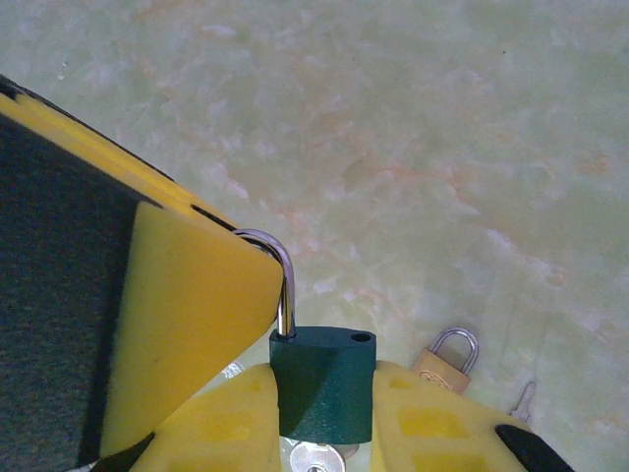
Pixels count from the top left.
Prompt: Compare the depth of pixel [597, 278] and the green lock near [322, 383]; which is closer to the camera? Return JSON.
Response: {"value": "green lock near [322, 383]"}

